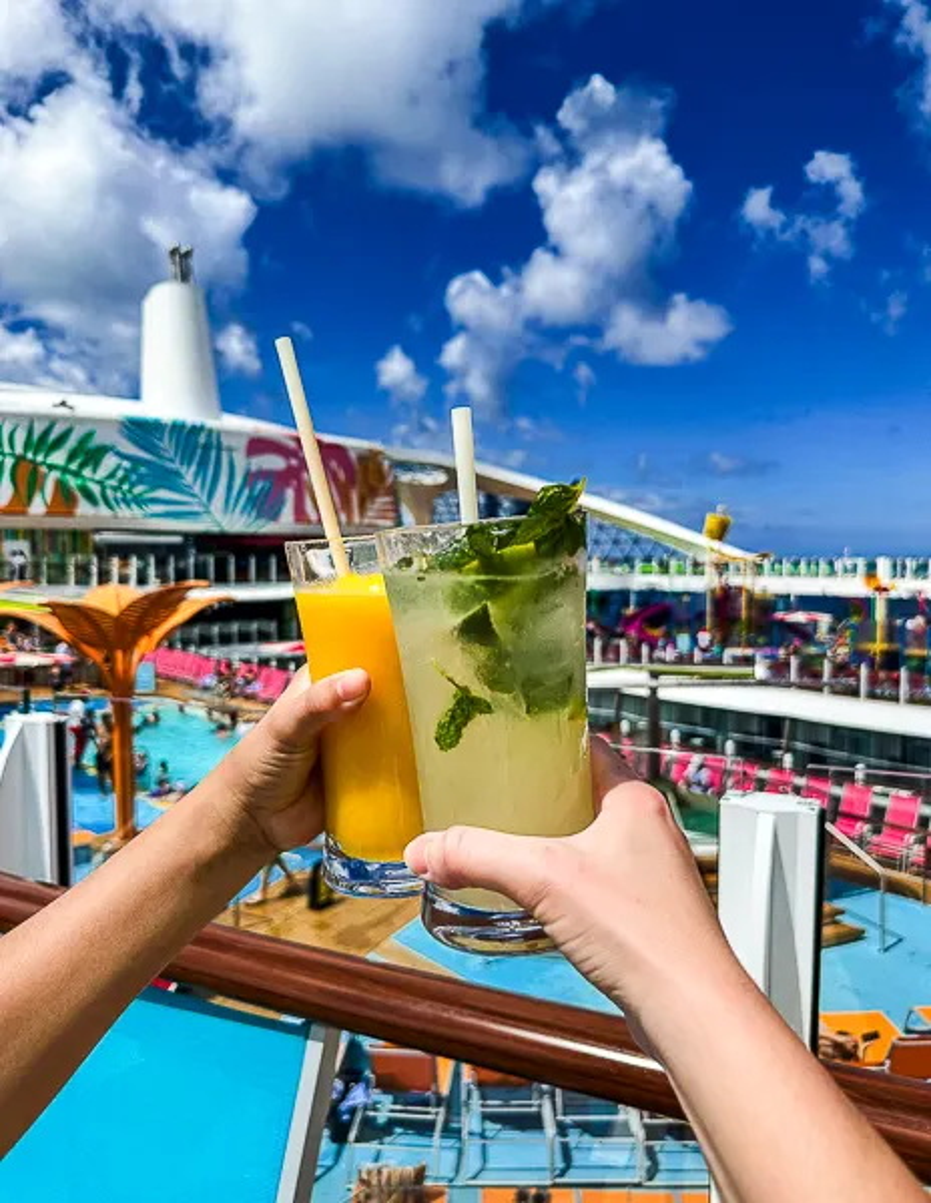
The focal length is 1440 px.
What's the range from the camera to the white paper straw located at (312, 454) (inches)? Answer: Approximately 23.0 in.
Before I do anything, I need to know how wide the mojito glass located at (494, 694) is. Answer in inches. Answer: Approximately 2.5 in.
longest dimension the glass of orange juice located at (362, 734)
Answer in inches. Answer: Approximately 5.4 in.
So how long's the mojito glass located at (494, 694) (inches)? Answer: Approximately 6.2 in.
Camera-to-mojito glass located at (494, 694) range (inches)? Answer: Approximately 20.7 in.
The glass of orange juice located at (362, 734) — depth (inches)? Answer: Approximately 21.8 in.
